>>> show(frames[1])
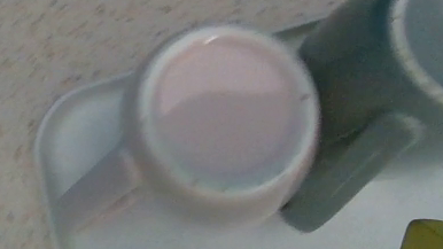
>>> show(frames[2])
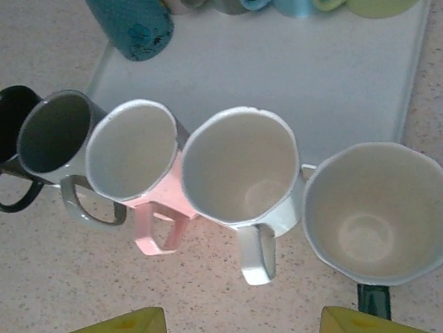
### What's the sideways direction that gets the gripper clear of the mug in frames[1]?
left

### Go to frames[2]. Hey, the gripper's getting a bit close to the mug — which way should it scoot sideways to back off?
left

